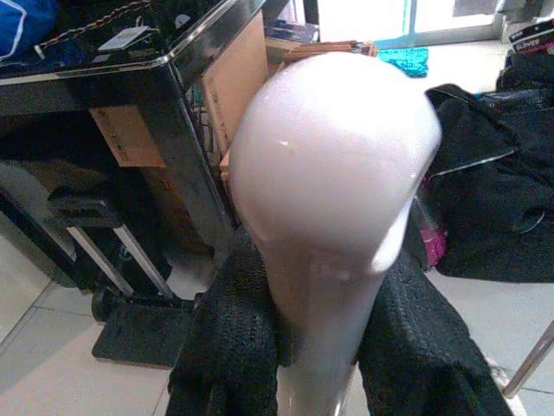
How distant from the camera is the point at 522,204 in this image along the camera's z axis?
0.719 metres

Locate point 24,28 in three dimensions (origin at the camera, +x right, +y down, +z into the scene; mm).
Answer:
(-482, -342, 668)

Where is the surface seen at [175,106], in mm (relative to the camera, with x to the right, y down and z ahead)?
(-165, -163, 558)

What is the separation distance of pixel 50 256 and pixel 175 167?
703 mm

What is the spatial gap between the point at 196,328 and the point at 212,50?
67.8 cm

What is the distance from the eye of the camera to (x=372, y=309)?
0.221 ft

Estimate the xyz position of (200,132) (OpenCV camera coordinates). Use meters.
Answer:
(-0.142, -0.137, 0.633)

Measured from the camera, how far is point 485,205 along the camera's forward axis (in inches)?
29.58

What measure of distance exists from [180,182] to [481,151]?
0.651m

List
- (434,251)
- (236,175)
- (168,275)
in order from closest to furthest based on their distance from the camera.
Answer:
(236,175) < (434,251) < (168,275)

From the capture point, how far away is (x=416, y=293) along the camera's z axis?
65 millimetres

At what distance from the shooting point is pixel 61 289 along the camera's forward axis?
3.816 feet

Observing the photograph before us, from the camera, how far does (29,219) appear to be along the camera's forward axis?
1.021 metres

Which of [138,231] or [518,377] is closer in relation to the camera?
[518,377]

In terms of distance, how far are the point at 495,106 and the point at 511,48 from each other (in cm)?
25.7

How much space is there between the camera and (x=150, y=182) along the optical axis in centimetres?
95.9

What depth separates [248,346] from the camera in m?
0.058

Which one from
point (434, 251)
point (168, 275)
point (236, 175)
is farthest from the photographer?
point (168, 275)

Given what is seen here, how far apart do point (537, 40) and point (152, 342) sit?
4.517 feet

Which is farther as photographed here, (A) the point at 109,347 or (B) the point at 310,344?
(A) the point at 109,347

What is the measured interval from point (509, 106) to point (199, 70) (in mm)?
887

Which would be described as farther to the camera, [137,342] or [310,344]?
[137,342]

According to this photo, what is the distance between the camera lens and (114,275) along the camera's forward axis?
2.980ft
